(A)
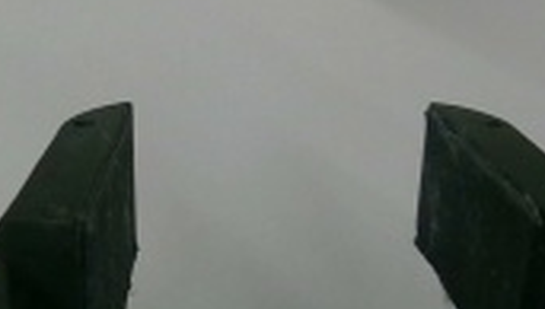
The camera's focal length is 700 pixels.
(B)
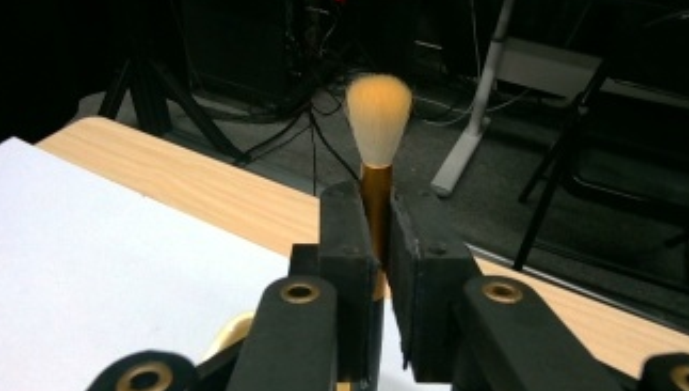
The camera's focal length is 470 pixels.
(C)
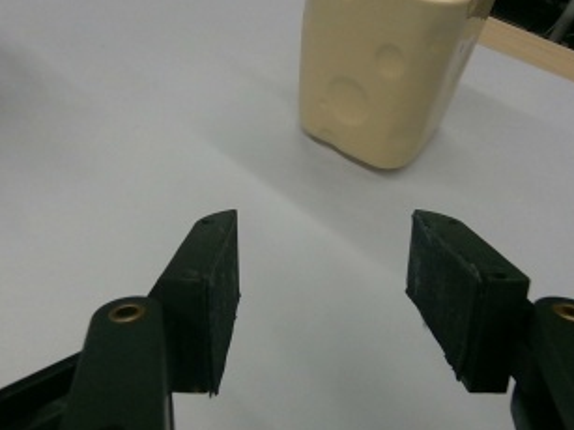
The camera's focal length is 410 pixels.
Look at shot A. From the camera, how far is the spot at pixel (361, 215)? ~17.2 cm.
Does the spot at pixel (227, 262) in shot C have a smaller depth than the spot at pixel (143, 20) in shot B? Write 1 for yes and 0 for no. 1
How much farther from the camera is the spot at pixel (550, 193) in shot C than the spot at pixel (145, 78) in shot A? 6.0 cm.
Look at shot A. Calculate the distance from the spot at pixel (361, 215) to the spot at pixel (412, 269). ~1.7 cm.
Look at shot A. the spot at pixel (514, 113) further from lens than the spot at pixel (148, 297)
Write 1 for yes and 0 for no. 1
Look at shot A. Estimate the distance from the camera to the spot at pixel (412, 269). ~16.6 cm.
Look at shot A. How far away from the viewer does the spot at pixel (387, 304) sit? ~16.1 cm.
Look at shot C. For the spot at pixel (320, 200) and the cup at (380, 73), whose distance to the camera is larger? The spot at pixel (320, 200).
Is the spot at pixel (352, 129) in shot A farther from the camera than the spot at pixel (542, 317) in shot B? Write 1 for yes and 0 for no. 1
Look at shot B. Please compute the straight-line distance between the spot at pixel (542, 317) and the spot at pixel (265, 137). ~167.2 cm.
